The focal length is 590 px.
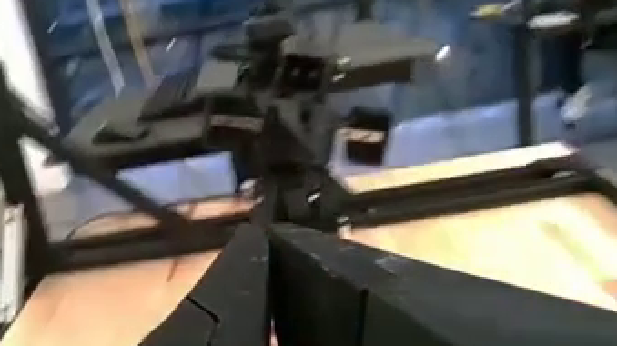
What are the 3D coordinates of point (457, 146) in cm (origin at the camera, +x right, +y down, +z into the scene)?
(76.3, -14.3, 323.5)

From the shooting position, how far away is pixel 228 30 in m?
3.51

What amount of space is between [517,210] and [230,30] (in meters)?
2.99

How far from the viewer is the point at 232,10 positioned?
3.47 m

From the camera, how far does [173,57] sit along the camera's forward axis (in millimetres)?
3565

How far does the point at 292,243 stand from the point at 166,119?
3.759 feet

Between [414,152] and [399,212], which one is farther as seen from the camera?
[414,152]

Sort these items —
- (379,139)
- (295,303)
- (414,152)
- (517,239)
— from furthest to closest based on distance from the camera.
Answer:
1. (414,152)
2. (517,239)
3. (379,139)
4. (295,303)

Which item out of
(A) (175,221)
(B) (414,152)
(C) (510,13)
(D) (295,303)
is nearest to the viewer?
(D) (295,303)

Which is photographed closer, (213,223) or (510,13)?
(213,223)

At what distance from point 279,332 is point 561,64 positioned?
3.52 m

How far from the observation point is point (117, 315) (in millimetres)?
644

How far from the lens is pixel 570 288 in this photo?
0.60 metres

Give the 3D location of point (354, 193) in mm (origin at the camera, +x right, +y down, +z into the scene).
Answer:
(58, 28, 822)

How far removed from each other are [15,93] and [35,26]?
320.0 centimetres

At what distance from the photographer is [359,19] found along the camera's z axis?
161.4 cm

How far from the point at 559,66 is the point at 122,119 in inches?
109.07

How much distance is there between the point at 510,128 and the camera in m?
3.38

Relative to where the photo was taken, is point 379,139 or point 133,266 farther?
point 133,266

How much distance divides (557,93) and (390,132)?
10.354 feet

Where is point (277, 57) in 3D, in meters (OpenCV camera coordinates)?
(-0.034, -0.122, 0.617)

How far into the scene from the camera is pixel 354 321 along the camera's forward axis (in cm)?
6.9

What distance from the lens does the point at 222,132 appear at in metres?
0.58
